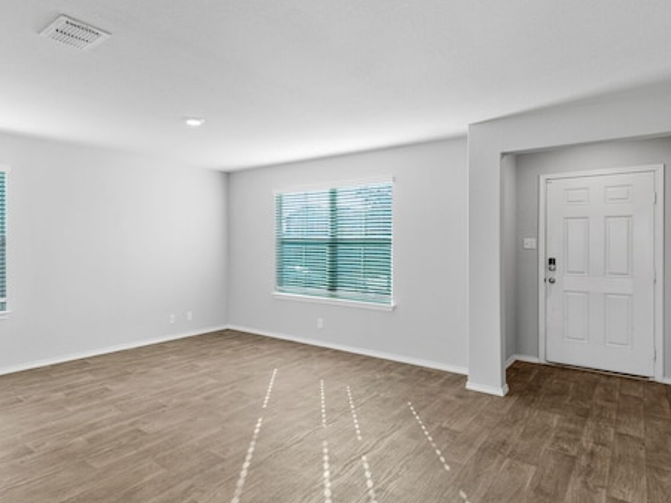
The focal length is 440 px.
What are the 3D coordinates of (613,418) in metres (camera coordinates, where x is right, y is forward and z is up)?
(2.08, 3.62, -1.26)

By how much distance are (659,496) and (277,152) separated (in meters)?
4.36

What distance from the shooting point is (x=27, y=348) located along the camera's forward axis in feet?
14.3

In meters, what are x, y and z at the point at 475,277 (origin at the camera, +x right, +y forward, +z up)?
(1.26, 4.21, -0.23)

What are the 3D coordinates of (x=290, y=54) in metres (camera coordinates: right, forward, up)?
(-0.26, 2.48, 1.14)

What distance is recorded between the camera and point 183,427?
3158 millimetres

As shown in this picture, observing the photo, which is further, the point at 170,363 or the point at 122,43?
the point at 170,363

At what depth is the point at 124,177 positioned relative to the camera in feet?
17.1

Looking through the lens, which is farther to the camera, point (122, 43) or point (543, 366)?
point (543, 366)

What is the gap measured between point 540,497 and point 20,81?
158 inches

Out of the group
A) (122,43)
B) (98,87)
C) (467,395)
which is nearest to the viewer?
(122,43)

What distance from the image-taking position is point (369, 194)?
5.42 meters

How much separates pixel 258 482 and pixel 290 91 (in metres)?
2.53

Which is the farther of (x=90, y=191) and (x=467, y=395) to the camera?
(x=90, y=191)

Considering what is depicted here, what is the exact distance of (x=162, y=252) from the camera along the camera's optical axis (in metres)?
5.72

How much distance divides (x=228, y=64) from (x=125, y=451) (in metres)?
2.54

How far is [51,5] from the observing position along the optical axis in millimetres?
1832

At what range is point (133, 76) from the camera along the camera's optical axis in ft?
8.90

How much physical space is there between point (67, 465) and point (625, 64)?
415cm

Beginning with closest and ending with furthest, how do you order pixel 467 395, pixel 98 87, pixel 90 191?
pixel 98 87
pixel 467 395
pixel 90 191

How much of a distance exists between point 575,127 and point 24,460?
4.55 meters

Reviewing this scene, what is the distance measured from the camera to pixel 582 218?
16.0 feet

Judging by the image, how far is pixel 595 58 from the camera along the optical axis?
269cm
